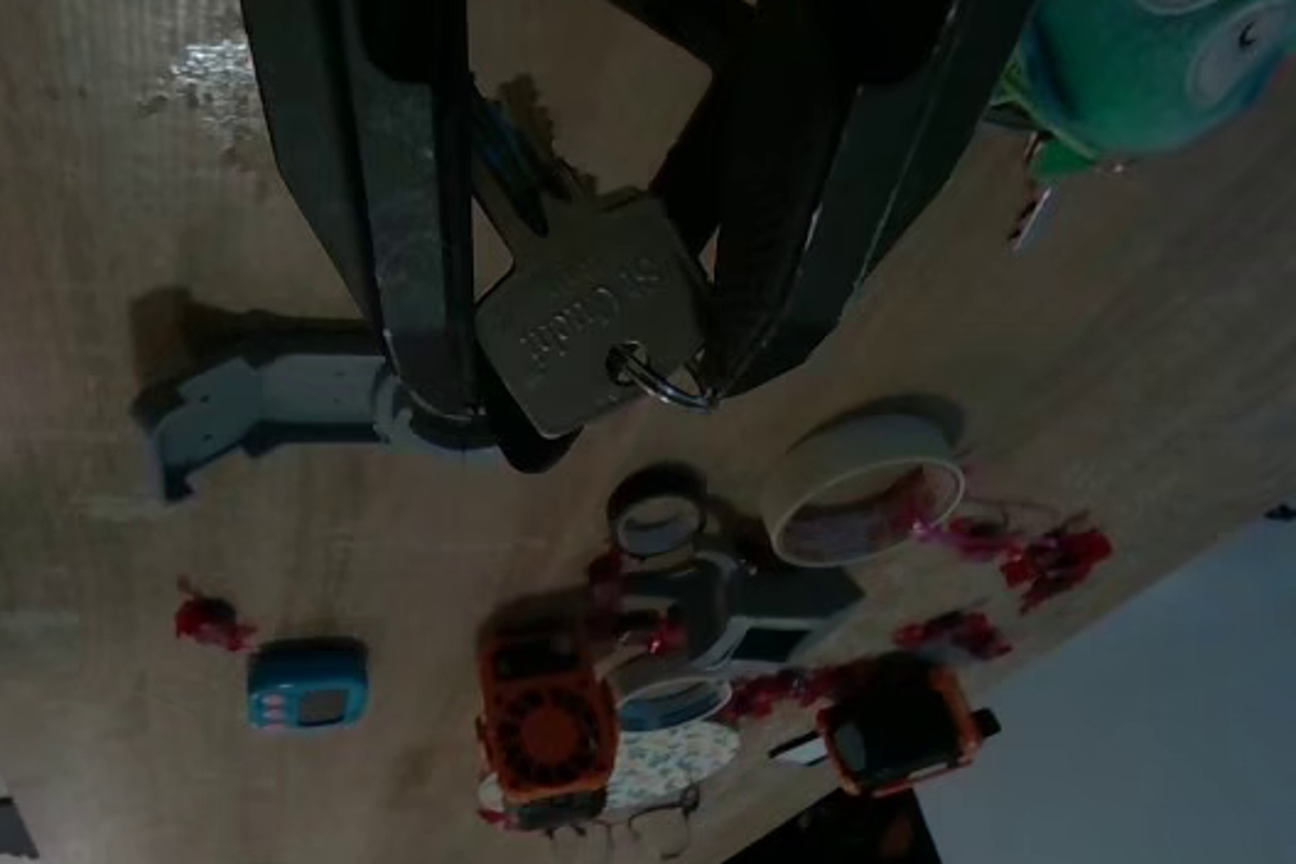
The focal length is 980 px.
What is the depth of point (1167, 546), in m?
0.547
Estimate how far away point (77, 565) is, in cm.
37.0
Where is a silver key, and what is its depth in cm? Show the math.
Position in the image: (612, 283)
Opposite edges: (589, 192), (593, 418)
Size in the image = √((593 − 589)² + (418 − 192)²) = 226 px
Physical size ≈ 2.3 cm
Depth = focal length × physical size / size in the image = 980 × 2.3 / 226 = 10.0 cm
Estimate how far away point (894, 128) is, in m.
0.070
